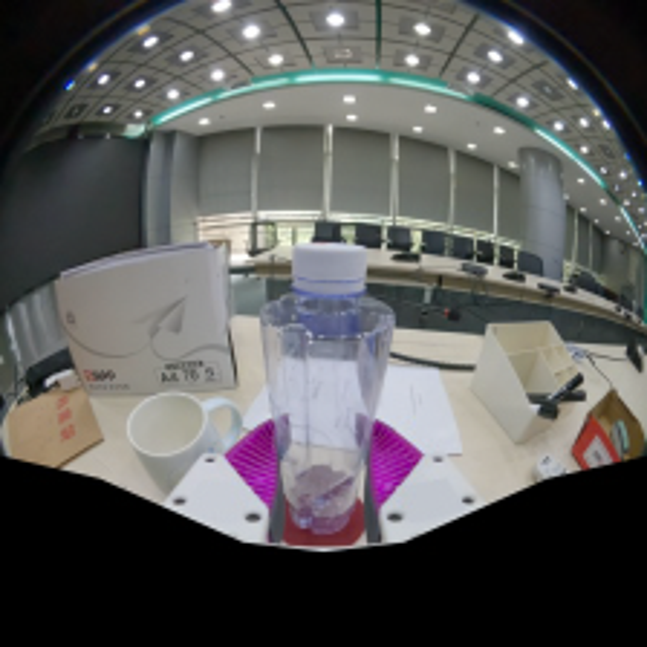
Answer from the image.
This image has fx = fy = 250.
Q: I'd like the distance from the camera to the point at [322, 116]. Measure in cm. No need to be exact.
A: around 347 centimeters
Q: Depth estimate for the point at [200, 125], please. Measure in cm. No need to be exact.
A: around 316 centimeters
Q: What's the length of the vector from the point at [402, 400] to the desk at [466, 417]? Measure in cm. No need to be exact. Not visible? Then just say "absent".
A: around 11 centimeters
